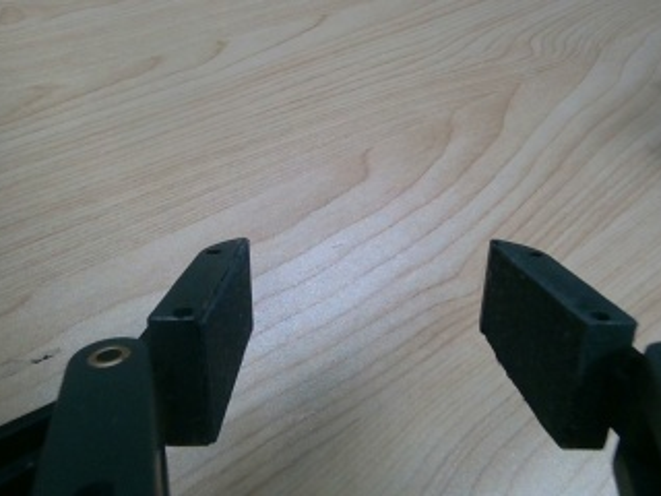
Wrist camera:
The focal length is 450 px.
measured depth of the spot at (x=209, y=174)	171 millimeters
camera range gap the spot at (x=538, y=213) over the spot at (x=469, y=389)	48 millimeters
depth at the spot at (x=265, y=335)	139 millimeters
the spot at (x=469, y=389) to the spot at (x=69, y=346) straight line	120 millimeters
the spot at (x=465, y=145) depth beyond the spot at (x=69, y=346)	78 millimeters
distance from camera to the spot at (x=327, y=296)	150 millimeters
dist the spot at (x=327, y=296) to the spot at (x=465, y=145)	104 millimeters
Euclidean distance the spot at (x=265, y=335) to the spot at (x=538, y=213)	125 millimeters
